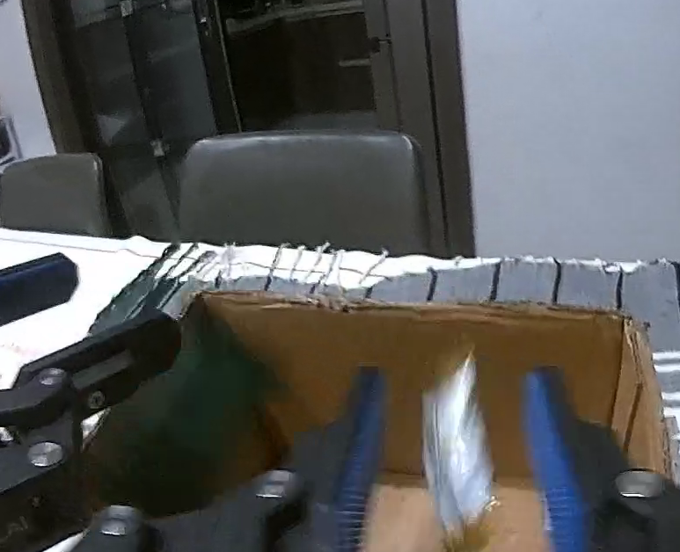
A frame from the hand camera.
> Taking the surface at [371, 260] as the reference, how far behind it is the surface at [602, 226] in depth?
About 0.659 m
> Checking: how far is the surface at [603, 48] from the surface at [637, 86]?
About 0.116 m
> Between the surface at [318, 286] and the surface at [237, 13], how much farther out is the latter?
About 2.670 m
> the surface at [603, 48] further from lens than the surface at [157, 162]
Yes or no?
No
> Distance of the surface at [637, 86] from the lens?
About 1.015 m
